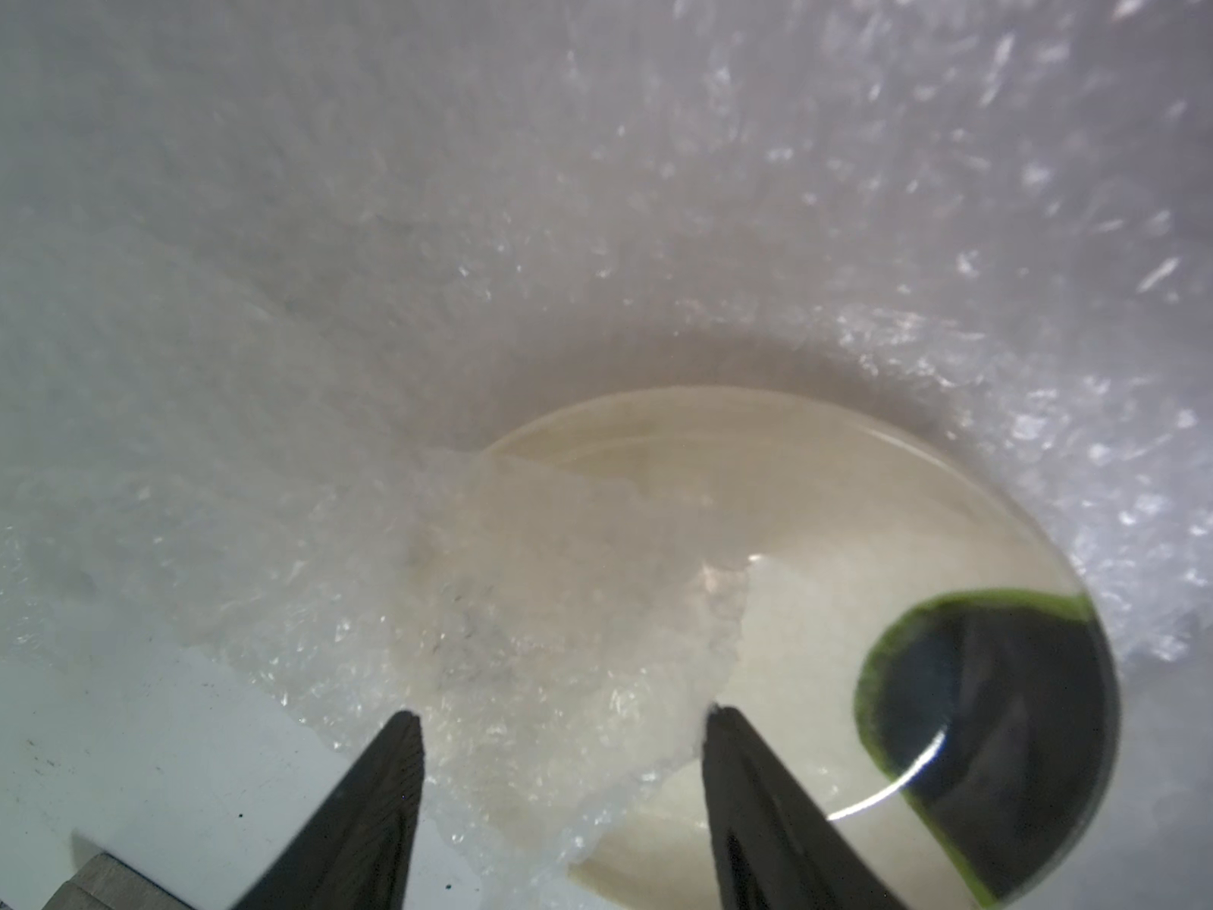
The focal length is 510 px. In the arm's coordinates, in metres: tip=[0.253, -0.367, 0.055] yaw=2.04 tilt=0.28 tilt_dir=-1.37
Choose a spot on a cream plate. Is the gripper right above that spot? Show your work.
Cream plate: pixel (834, 513)
Where the gripper would land: (614, 593)
Gap right in the picture ≈ 0.046 m
Gap up in the picture ≈ 0.029 m
Picture right, in the arm's axes = (cos(yaw), sin(yaw)) = (cos(2.04), sin(2.04)) = (-0.452, 0.892)
Picture up, in the arm's axes = (-sin(yaw), cos(yaw)) = (-0.892, -0.452)
Move = gap right × picture right + gap up × picture up = 0.046 × (-0.452, 0.892) + 0.029 × (-0.892, -0.452) = (-0.047, 0.028) m
Goal = tip + move = (0.253, -0.367) + (-0.047, 0.028) = (0.206, -0.339) m
Length of the move = √((-0.047)² + 0.028²) = 0.055 m
Lined up (within 0.02 m)? 0.055 ≥ 0.02, so no
